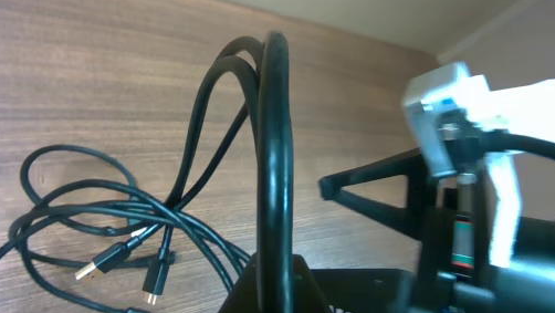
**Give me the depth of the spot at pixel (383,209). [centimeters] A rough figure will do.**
25 cm

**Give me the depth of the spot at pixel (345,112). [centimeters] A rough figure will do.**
64 cm

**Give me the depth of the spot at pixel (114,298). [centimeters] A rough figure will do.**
33 cm

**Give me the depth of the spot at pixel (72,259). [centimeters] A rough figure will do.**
33 cm

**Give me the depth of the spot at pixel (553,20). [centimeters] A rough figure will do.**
76 cm

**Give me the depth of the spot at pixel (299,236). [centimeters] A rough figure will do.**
47 cm

